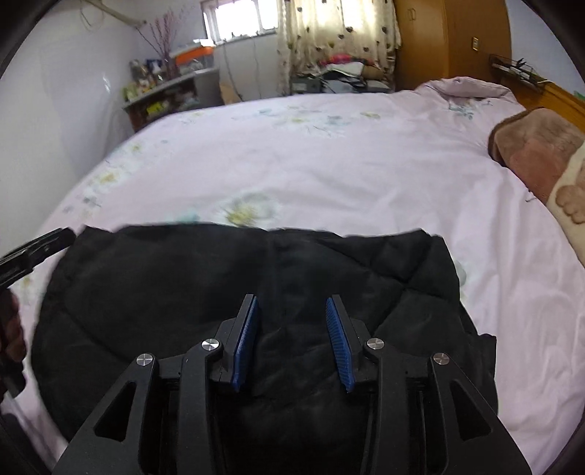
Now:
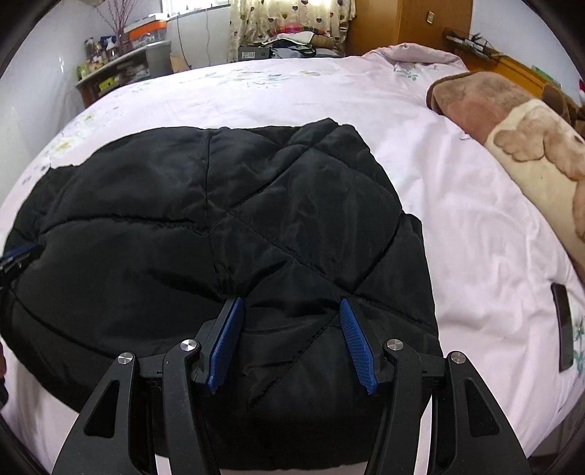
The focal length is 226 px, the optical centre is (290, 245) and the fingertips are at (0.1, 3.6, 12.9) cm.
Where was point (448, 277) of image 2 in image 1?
[505, 390]
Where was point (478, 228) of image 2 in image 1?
[539, 321]
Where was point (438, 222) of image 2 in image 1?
[506, 323]
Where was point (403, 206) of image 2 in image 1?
[473, 309]
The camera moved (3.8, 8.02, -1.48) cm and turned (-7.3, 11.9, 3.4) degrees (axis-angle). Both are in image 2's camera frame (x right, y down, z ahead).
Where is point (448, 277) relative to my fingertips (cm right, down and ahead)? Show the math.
Match in image 1: (505, 390)
Lens distortion: too large to triangulate
Estimated depth: about 17.9 cm
Right of the camera: about 15.4 cm
Down from the camera: about 3.2 cm
From the fingertips = (right, down, depth) - fingertips = (15.4, 3.2, 17.9) - (0.1, 3.6, 12.9) = (15.3, -0.4, 5.0) cm
Would the fingertips close on that exact spot? no
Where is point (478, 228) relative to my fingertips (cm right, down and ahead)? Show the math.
Match in image 1: (539, 321)
Lens distortion: too large to triangulate
Estimated depth: about 21.9 cm
Right of the camera: about 24.6 cm
Down from the camera: about -2.2 cm
From the fingertips = (right, down, depth) - fingertips = (24.6, -2.2, 21.9) - (0.1, 3.6, 12.9) = (24.5, -5.8, 9.0) cm
Would the fingertips close on that exact spot? no
